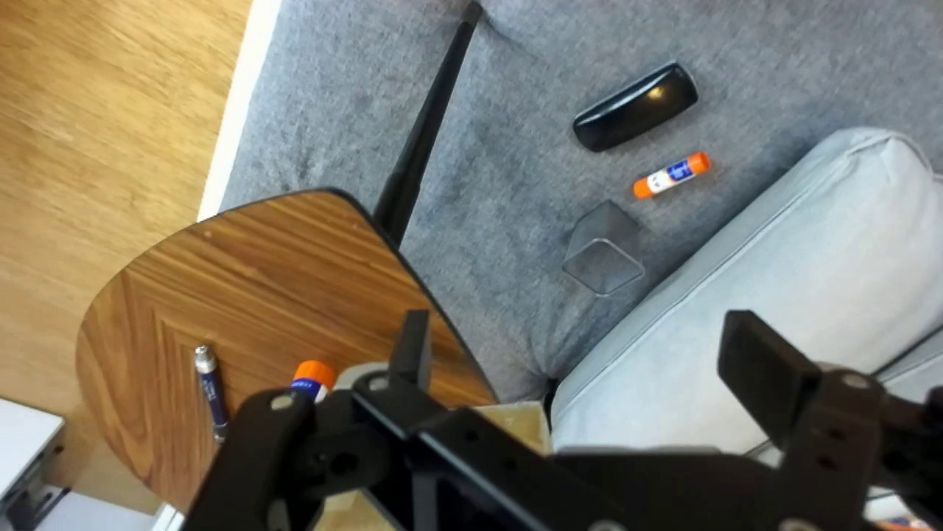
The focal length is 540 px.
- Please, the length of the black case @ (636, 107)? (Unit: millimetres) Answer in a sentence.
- Measured along its longest side, the black case @ (636, 107) is about 154 millimetres.
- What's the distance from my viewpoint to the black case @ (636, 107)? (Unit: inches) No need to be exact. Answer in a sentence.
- The black case @ (636, 107) has a depth from the camera of 27 inches.
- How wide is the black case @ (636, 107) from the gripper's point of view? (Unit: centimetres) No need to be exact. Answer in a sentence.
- The physical width of the black case @ (636, 107) comes out to 6 centimetres.
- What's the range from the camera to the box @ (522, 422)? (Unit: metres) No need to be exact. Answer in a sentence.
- The estimated depth of the box @ (522, 422) from the camera is 0.38 metres.
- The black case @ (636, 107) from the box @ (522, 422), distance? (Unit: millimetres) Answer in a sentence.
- Measured in 3D, the distance from the black case @ (636, 107) to the box @ (522, 422) is 464 millimetres.
